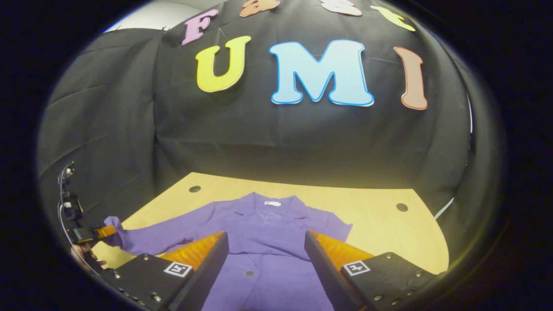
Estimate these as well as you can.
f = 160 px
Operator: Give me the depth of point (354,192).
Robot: About 0.525 m from the camera.
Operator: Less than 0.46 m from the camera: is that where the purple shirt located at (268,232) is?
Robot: Yes
